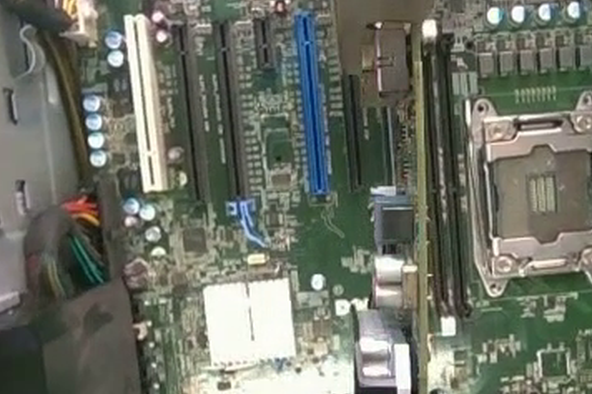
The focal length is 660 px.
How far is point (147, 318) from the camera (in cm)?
35.0
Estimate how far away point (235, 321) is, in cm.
34.6
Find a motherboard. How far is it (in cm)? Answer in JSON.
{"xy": [251, 158], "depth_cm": 34.4}
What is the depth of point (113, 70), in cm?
33.6
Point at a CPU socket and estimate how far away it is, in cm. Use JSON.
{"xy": [541, 167], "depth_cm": 34.7}
